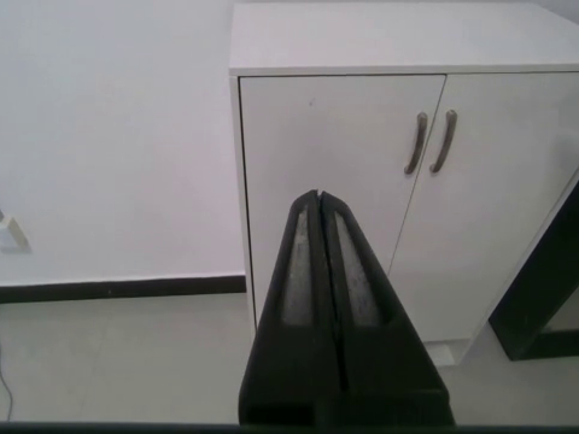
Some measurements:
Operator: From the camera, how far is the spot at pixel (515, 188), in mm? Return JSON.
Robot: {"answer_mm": 683}
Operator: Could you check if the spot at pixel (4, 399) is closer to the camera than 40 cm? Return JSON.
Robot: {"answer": false}
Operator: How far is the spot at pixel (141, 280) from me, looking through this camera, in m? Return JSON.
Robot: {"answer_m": 1.219}
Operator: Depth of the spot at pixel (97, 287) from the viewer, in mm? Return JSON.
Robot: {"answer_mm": 1219}
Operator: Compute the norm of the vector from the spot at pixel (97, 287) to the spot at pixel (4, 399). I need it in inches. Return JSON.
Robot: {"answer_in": 14.5}
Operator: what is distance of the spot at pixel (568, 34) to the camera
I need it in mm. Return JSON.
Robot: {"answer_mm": 627}
